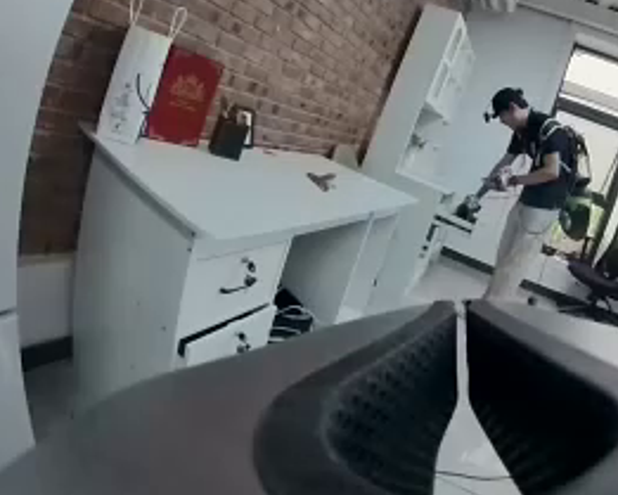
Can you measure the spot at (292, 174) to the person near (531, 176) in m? 1.35
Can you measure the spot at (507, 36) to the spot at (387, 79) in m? 1.63
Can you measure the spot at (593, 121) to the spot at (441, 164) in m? 1.60
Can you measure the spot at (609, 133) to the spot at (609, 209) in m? 0.77
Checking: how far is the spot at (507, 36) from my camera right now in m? 2.56
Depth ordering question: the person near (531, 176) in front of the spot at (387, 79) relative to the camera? Yes.
